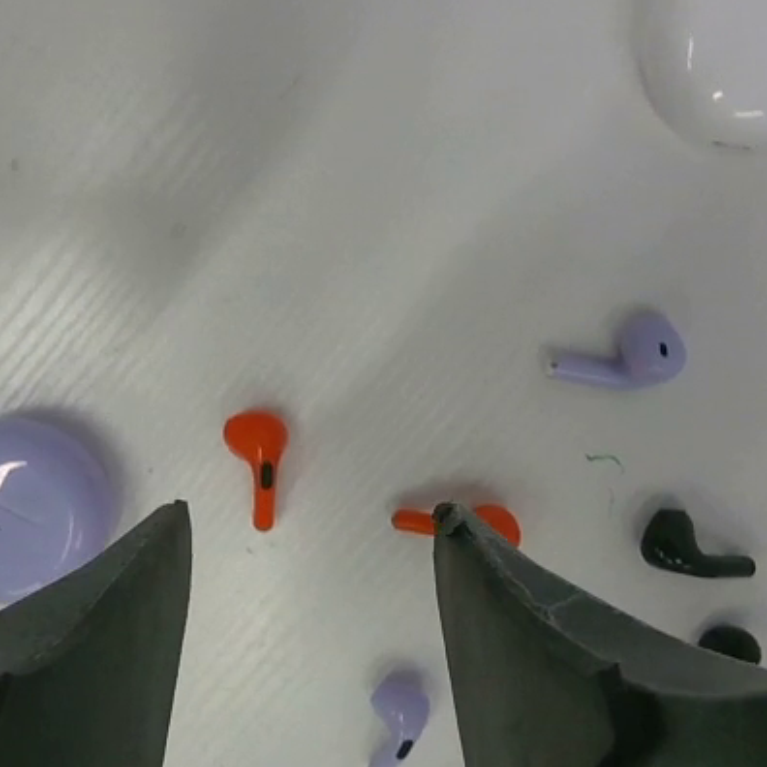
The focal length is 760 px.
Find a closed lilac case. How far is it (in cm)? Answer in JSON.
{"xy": [12, 508], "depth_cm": 18.5}
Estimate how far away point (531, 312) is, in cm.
19.0
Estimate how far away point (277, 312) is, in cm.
19.1
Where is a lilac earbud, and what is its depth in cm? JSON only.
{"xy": [396, 721], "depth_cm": 20.7}
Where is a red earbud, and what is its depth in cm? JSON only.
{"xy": [258, 461], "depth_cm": 18.9}
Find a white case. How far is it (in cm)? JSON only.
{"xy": [758, 43], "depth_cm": 15.8}
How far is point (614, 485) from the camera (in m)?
0.20
